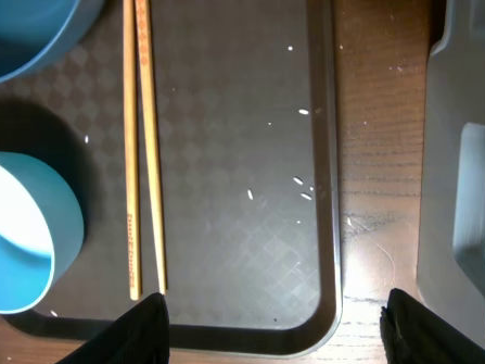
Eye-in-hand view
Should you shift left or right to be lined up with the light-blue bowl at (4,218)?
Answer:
Left
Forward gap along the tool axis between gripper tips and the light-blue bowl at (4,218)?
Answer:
6.9 in
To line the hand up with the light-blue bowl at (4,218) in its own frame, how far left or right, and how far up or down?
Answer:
Left: 8.5 in and down: 2.6 in
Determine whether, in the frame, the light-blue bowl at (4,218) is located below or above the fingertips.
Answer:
Above
